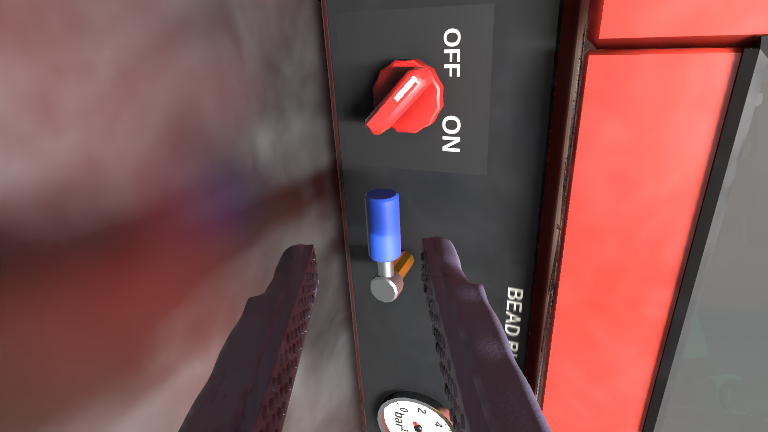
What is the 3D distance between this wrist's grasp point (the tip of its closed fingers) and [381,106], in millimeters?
70

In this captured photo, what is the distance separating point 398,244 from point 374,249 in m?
0.012

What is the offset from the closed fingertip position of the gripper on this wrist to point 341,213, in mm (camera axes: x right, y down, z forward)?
(-21, -19, 113)

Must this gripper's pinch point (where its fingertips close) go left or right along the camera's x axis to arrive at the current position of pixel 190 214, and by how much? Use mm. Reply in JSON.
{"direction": "left", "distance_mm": 67}

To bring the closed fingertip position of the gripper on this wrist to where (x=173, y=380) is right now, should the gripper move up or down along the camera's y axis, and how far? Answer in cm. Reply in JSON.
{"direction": "down", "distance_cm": 4.6}

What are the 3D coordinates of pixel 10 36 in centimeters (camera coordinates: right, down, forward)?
(-9.1, -4.4, 10.9)

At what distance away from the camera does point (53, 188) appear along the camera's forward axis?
0.400 feet

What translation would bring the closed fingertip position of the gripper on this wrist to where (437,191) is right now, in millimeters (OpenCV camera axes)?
(33, -29, 61)

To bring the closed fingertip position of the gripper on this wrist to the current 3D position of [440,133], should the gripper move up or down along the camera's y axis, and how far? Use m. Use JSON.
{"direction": "up", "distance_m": 0.057}

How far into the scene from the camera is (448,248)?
0.502 ft

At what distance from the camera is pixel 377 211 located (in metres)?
0.202

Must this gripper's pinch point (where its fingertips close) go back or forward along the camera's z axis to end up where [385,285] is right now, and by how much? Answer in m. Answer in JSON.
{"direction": "forward", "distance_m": 0.054}

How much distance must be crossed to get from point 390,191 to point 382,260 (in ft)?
0.109

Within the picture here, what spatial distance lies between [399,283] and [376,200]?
48mm

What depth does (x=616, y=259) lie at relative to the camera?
18.6 cm

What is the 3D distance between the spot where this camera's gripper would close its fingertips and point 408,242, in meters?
0.083

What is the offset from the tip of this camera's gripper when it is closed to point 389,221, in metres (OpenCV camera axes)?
(0.008, -0.014, 0.037)

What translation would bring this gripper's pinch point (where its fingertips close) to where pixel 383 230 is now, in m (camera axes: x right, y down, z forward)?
(0.005, -0.010, 0.038)

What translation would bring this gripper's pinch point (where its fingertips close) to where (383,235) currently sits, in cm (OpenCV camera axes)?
(0.5, -0.8, 3.9)

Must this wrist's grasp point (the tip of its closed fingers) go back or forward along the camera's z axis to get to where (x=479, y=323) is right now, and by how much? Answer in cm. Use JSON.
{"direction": "back", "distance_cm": 5.8}
